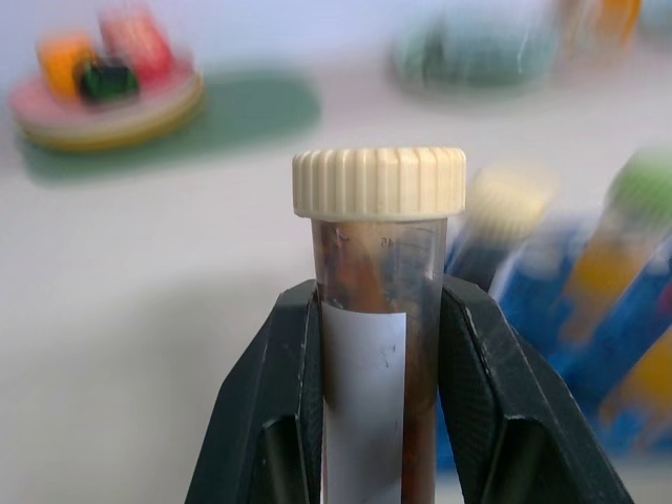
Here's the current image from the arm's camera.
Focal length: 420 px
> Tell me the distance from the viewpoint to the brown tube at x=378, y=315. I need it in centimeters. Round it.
7 centimeters.
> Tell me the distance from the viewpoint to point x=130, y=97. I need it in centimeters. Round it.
40 centimeters.
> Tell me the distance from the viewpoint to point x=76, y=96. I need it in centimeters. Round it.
41 centimeters.
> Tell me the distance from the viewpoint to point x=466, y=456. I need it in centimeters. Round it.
7 centimeters.
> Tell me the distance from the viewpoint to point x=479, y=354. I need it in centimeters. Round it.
7 centimeters.
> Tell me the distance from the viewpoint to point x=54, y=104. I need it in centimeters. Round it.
40 centimeters.
